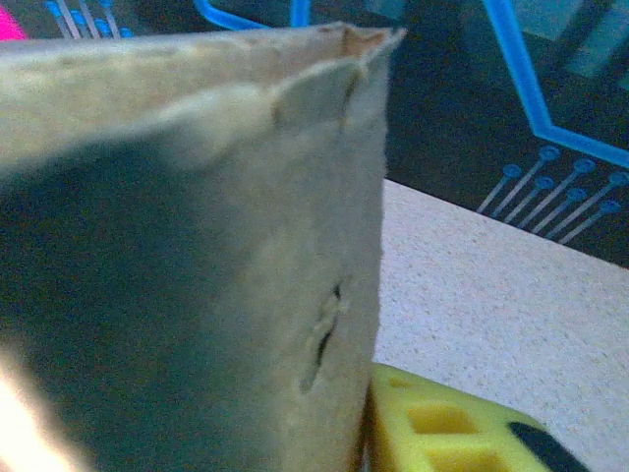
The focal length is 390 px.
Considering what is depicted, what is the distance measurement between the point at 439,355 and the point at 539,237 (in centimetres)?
21.8

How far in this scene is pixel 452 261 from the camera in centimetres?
46.8

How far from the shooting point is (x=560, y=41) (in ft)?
1.02

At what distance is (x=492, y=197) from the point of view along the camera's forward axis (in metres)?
0.47

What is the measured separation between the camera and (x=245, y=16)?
402 mm

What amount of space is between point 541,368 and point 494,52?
0.33 meters

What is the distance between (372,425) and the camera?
0.07 m

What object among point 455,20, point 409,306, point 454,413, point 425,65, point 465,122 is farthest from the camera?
point 409,306

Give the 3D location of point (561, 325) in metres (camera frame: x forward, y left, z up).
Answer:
(0.440, -0.284, -0.099)

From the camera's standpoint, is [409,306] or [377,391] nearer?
[377,391]

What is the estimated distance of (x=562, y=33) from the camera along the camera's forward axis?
1.005ft

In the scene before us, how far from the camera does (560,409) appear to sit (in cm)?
39.7

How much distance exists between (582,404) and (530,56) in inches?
13.88

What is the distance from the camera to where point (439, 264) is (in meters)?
0.46

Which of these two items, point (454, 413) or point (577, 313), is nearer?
point (454, 413)

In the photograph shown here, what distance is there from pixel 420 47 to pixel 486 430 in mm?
372

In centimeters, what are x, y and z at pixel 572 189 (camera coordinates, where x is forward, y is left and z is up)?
(42.0, -28.3, 5.6)
